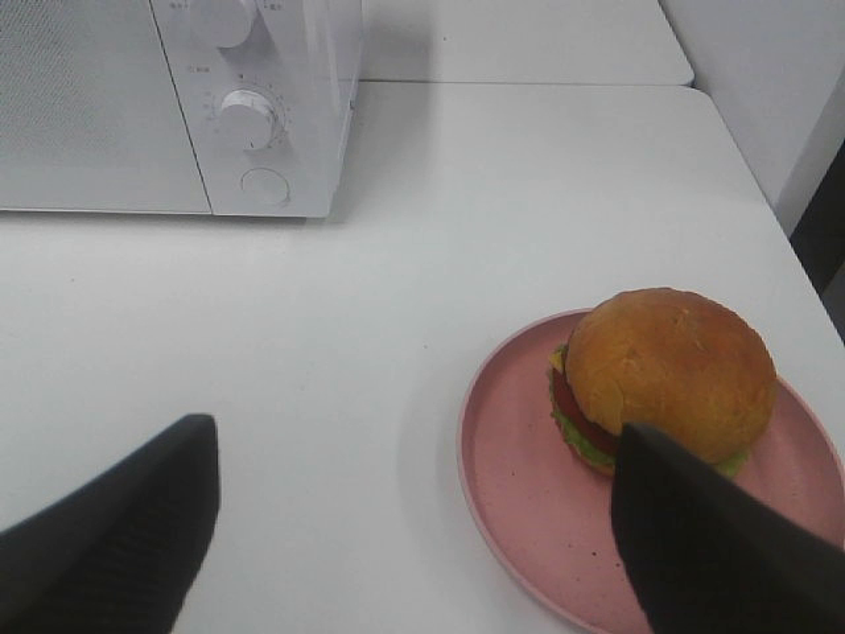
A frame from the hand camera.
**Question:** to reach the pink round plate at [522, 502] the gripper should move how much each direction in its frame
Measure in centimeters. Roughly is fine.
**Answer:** Shift 6 centimeters to the right, 16 centimeters down and 19 centimeters forward.

